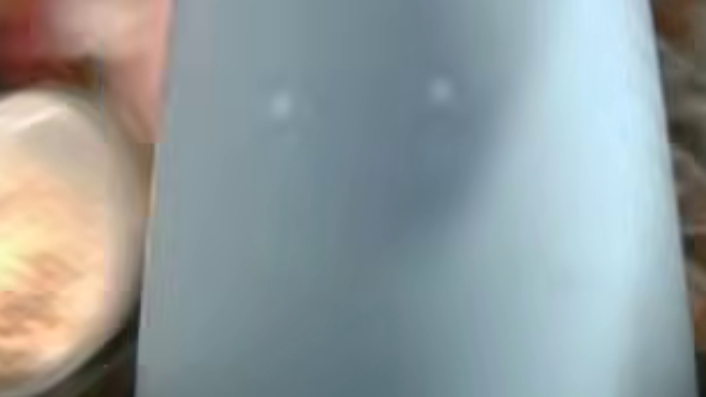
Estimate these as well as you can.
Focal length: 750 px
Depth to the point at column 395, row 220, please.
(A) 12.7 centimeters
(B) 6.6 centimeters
B
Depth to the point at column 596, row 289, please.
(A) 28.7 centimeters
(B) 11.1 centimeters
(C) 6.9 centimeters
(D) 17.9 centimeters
C
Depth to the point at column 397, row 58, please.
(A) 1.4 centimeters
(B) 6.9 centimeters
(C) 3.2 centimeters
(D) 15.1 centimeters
B
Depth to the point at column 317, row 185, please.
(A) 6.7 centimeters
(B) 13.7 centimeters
A
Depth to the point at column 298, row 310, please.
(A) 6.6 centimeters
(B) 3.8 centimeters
A
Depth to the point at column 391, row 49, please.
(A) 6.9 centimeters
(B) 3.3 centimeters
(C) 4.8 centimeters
A
